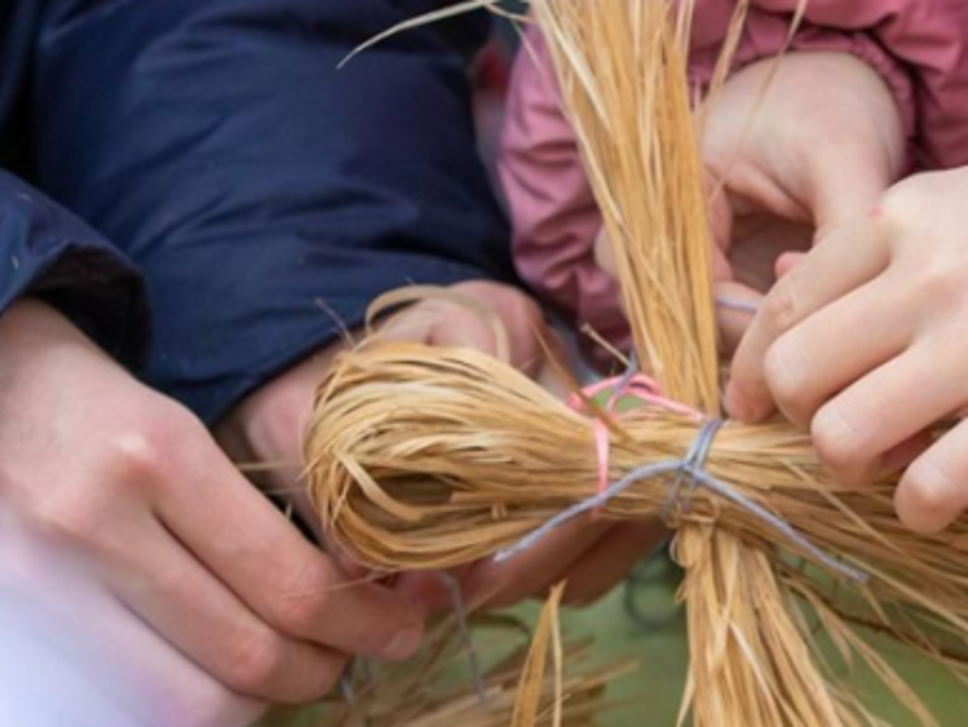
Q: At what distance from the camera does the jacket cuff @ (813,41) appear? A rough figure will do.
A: around 63 cm
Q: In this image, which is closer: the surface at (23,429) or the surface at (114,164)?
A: the surface at (23,429)
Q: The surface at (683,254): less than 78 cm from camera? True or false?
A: true
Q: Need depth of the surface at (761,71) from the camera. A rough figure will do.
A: around 62 cm
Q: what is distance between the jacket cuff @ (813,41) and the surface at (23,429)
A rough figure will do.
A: around 21 cm
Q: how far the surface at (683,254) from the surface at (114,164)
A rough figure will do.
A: around 17 cm
